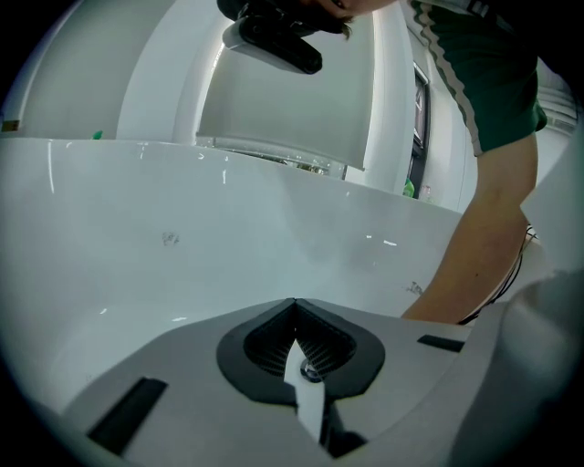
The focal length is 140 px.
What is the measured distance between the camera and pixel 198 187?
0.252 meters

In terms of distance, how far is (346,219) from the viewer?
34.0cm

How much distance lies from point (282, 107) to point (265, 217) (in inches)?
18.05

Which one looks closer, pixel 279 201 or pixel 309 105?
pixel 279 201

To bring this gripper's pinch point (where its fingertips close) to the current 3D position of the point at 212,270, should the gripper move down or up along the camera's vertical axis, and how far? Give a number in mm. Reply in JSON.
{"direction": "down", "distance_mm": 38}

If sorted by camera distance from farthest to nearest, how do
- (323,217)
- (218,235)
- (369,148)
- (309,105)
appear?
(369,148), (309,105), (323,217), (218,235)

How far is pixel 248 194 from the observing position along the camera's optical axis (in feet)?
0.958

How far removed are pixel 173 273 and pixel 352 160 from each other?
79.6 cm

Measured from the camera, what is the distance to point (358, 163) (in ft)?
1.974

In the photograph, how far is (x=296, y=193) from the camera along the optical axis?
12.68 inches

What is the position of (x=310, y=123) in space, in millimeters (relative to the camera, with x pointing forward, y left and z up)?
(471, -70, 443)

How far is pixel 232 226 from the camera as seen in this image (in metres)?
0.297

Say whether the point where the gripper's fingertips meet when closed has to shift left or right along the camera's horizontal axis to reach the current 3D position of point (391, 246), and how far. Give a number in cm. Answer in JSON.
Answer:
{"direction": "right", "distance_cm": 25.1}

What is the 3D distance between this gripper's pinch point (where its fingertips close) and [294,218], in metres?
0.245

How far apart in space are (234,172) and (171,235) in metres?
0.207

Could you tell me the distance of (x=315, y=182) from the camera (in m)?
0.317

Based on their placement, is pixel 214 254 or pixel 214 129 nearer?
pixel 214 254

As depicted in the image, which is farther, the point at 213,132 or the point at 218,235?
the point at 213,132

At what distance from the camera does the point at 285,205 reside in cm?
32.5

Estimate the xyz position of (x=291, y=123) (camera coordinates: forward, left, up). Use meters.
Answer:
(0.452, 0.007, 0.423)

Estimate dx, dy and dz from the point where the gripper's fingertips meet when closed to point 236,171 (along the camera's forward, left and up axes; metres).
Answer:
(0.157, 0.128, 0.185)

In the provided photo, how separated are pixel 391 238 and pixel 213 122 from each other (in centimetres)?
67.3

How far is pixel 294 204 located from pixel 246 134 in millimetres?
344

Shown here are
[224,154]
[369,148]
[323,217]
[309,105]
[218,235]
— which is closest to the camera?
[224,154]

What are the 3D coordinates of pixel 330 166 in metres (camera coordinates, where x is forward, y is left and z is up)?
(0.849, -0.248, 0.441)

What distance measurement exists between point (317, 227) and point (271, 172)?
17.3 cm

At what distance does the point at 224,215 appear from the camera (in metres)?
0.286
